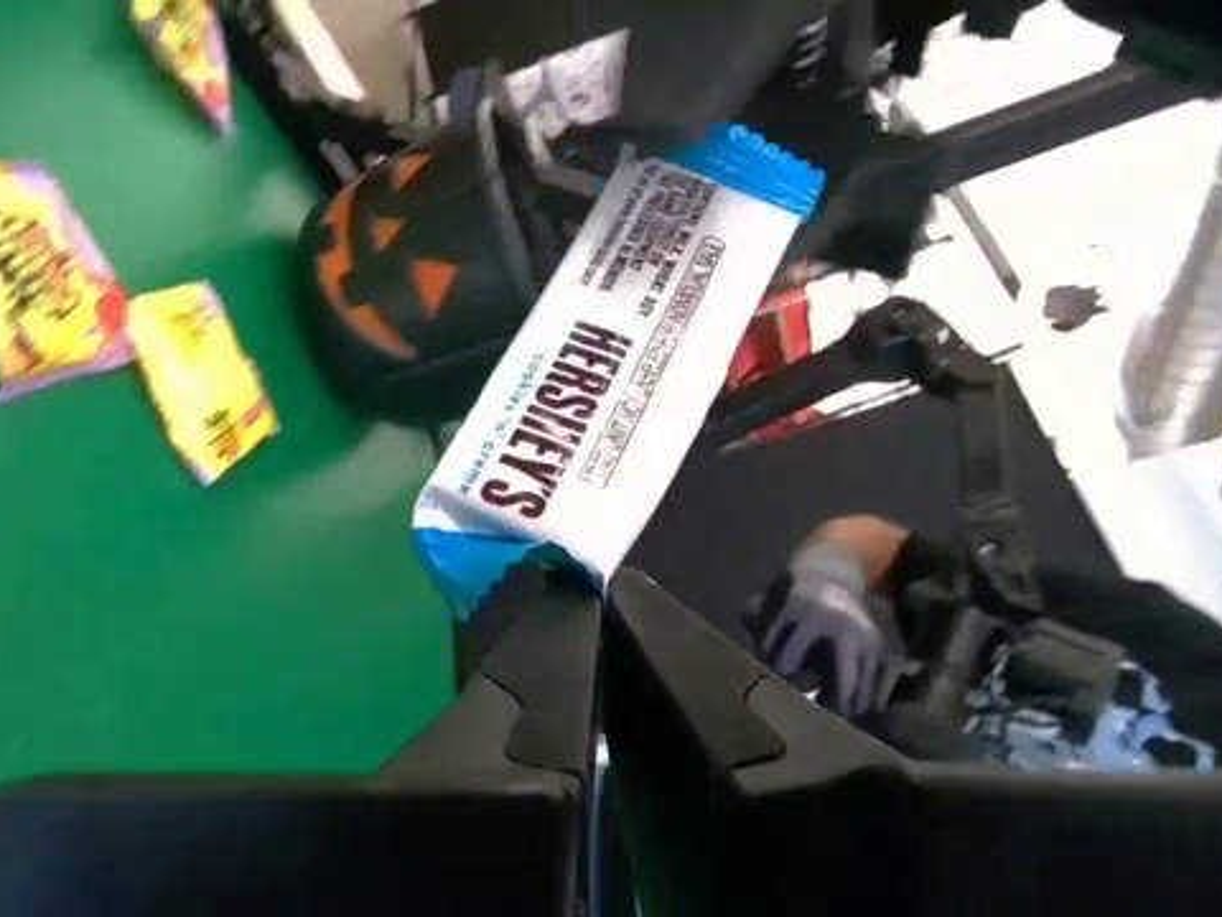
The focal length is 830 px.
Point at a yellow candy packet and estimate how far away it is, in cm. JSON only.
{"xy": [212, 406], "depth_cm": 35.2}
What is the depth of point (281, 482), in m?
0.40
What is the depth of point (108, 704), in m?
0.27
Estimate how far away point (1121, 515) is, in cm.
322.8
